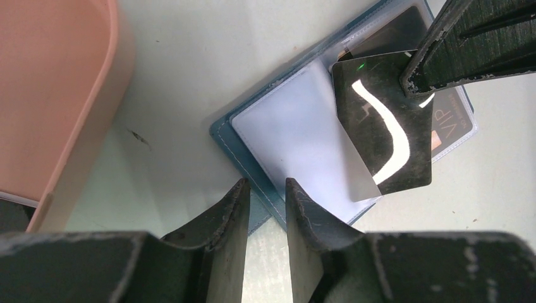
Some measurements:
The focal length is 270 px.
7.7cm: is the black card located at (385, 123) wider than that?
no
